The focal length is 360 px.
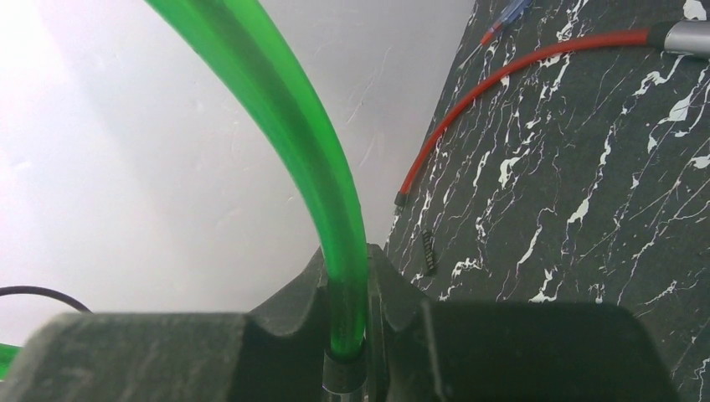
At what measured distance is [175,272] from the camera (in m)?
0.741

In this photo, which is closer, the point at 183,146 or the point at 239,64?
the point at 239,64

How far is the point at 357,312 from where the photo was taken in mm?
106

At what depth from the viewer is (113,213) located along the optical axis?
675mm

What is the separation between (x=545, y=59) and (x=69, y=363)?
1.704 ft

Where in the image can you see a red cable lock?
(506, 72)

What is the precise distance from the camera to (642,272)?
28.4 cm

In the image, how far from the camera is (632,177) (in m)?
0.308

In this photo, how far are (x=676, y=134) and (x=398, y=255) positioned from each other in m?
0.464

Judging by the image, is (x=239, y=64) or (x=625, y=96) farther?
(x=625, y=96)

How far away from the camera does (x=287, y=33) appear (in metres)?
0.638

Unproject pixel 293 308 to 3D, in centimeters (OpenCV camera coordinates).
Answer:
(-1.4, 2.3, 8.1)

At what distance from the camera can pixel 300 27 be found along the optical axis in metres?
0.639

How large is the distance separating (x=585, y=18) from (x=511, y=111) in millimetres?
125

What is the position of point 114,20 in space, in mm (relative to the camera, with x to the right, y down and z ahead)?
(-387, -295, 575)

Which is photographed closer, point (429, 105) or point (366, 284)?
point (366, 284)

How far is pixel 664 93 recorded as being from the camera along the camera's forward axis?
300 millimetres

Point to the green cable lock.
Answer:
(285, 126)

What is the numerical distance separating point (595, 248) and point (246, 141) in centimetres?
57.8
